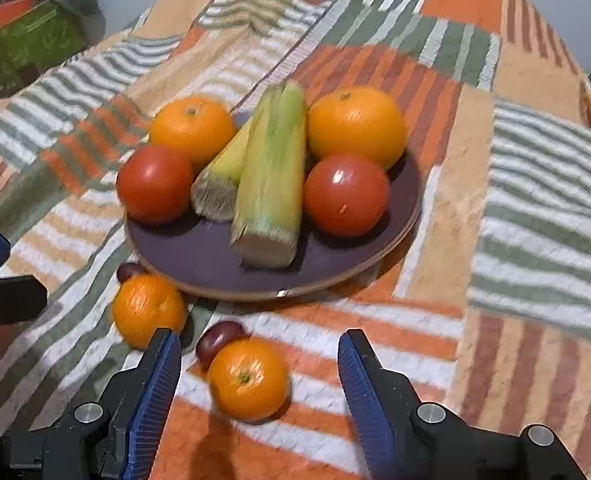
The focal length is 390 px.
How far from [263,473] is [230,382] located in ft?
0.134

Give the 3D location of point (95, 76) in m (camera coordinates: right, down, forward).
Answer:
(-0.249, -0.211, 0.410)

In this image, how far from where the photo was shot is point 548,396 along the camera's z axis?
143 millimetres

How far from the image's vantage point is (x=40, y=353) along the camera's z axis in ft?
0.573

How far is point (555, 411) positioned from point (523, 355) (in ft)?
0.110

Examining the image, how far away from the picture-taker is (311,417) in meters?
0.152

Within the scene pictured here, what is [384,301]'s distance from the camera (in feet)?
0.623

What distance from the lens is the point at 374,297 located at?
193mm

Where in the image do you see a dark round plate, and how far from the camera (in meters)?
[198, 262], 0.211 meters

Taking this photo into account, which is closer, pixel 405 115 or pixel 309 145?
pixel 309 145

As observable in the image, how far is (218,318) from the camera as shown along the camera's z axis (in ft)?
0.633

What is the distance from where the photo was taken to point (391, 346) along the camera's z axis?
168 millimetres

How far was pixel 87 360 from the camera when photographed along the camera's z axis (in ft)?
0.569

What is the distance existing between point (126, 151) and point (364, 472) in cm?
31.5

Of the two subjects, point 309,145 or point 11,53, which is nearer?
point 309,145

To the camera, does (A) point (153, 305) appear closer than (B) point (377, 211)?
Yes

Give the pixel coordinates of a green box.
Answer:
(17, 43)

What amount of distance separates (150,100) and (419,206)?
295 mm

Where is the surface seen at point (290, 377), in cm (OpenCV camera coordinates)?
(-0.1, 6.2, 16.6)
